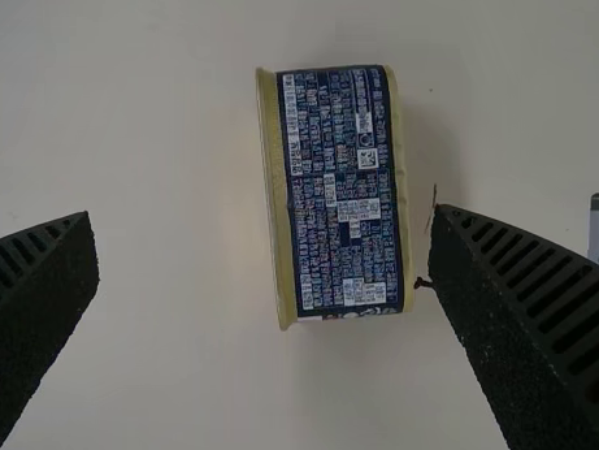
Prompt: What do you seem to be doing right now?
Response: I seem to be about to grasp the item lying between my open fingers.

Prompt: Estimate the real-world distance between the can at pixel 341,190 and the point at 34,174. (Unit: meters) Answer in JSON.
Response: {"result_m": 0.161}

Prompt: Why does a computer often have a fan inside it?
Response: The fan moves air over hot parts such as the processor to keep them from overheating.

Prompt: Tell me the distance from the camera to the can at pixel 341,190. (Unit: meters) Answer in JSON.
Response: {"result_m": 0.186}

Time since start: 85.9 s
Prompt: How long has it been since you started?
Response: It has been 85.9 seconds since the start.

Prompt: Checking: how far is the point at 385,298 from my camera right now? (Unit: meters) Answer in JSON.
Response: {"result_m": 0.190}

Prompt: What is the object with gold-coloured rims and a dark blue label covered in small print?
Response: A tin can

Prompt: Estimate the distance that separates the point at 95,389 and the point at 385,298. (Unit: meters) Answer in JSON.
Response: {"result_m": 0.157}

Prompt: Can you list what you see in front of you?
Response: A can, two black gripper fingers, a pale surface

